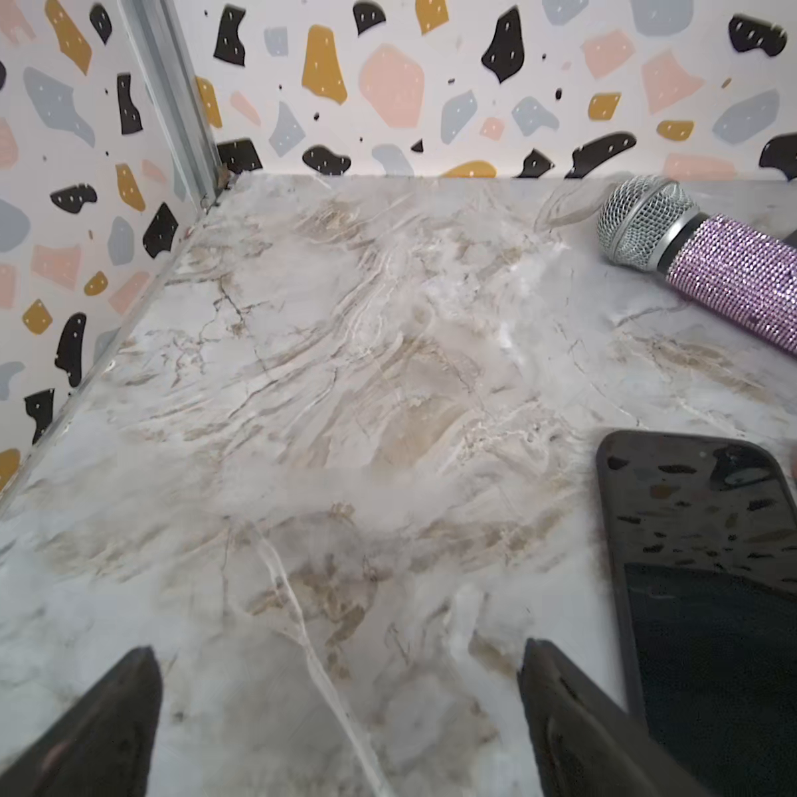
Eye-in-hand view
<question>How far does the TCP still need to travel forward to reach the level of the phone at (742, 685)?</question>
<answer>about 41 mm</answer>
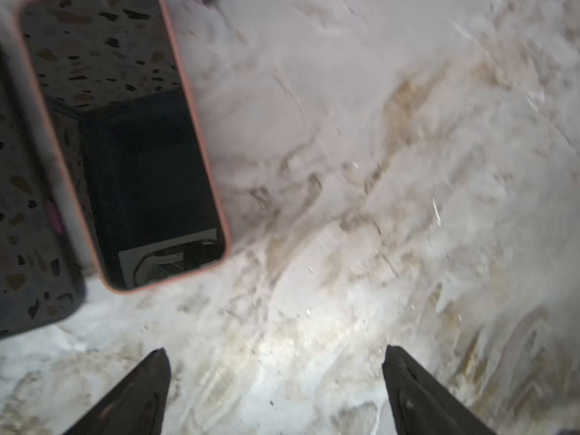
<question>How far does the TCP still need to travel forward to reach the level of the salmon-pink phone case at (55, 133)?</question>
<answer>about 79 mm</answer>
